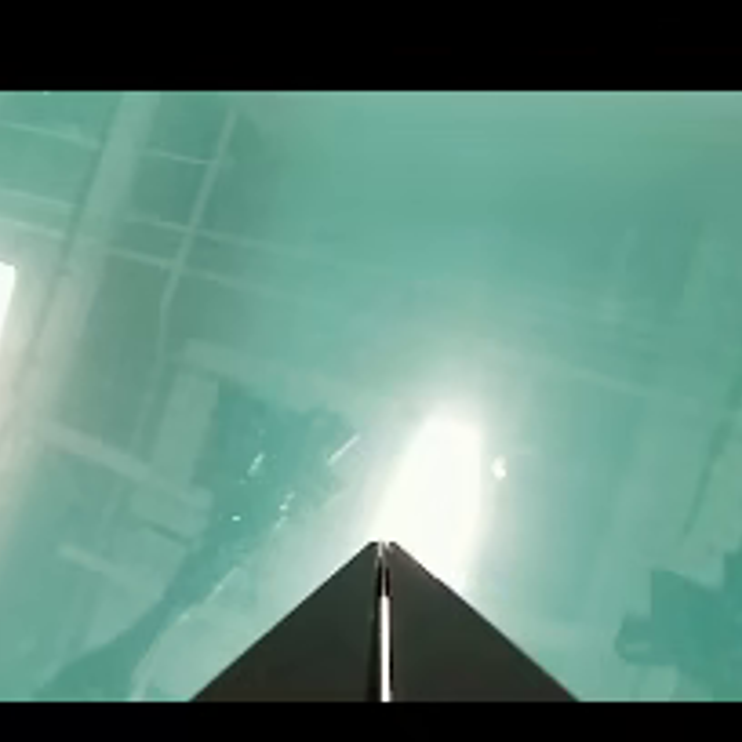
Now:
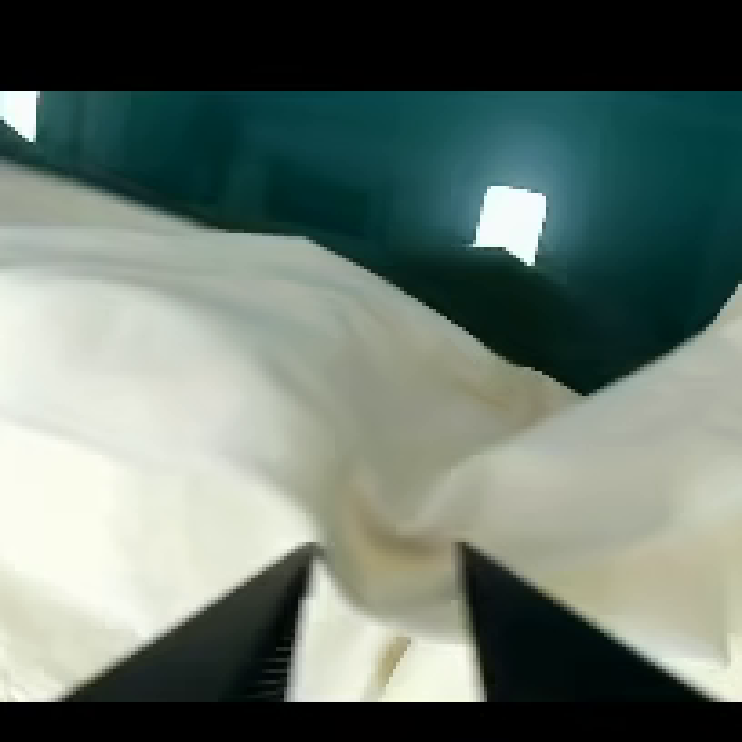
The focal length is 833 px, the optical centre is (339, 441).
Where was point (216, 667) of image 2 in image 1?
on the gripper
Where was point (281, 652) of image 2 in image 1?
on the gripper
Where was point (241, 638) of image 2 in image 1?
on the gripper
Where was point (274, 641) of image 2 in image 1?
on the gripper
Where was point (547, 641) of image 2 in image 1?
on the gripper
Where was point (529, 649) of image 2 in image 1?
on the gripper
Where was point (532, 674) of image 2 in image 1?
on the gripper
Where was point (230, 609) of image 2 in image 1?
on the gripper
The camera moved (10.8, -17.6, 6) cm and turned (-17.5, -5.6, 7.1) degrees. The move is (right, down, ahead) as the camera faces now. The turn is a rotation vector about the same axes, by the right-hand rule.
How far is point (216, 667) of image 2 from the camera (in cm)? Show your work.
Same point in image 1: it moves with the camera, so can't triangulate
Depth by eye ≈ 11.4 cm
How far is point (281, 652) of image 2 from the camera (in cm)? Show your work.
Same point in image 1: it moves with the camera, so can't triangulate
Depth by eye ≈ 14.6 cm
